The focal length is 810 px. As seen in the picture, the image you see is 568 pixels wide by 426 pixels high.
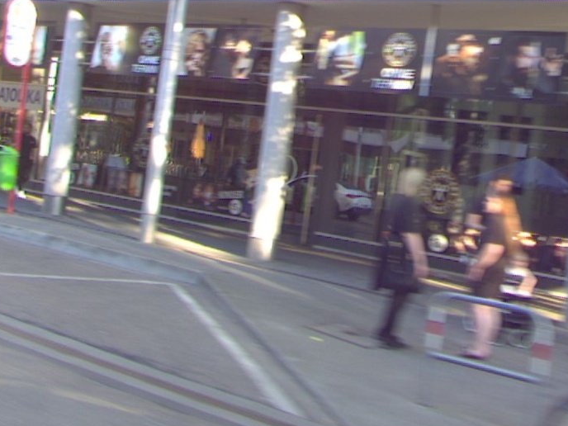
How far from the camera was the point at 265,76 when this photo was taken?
42.2 ft

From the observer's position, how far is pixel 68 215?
54.2 ft

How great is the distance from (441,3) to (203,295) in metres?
4.81

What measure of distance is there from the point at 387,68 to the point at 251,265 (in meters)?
3.41

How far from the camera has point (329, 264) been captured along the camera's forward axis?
1311 centimetres

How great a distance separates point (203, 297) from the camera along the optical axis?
377 inches

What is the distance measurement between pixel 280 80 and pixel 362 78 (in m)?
1.42

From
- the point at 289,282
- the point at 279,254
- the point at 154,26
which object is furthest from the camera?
the point at 154,26

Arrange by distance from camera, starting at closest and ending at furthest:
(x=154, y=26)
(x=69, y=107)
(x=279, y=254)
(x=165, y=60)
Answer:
(x=165, y=60)
(x=279, y=254)
(x=69, y=107)
(x=154, y=26)

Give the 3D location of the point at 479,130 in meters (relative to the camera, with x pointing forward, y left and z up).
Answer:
(16.04, -3.95, 1.59)

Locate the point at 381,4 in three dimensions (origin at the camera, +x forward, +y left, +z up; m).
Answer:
(11.39, -1.38, 2.85)

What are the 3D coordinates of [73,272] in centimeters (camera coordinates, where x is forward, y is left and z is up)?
(1037, 248, -68)

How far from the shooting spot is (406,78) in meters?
11.2

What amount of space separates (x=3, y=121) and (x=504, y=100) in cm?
1977

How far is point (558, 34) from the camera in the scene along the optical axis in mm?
9766

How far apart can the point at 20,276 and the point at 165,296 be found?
1704mm

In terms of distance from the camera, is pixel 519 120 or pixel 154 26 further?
pixel 154 26

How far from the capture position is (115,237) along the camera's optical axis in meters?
13.8

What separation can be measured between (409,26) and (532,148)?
419 centimetres

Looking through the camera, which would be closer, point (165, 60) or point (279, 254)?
point (165, 60)

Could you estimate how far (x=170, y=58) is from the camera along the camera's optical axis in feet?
42.8

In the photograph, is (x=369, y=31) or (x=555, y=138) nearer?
(x=369, y=31)

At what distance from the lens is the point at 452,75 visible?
35.3 feet
